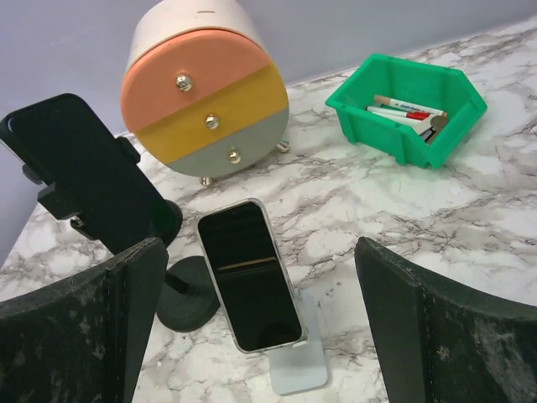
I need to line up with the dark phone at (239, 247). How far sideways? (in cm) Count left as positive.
+2.5
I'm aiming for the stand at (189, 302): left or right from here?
left
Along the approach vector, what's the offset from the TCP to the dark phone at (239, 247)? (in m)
0.097
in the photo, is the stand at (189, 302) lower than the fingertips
yes
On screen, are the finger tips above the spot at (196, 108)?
no
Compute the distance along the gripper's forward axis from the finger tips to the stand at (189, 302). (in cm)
11.0
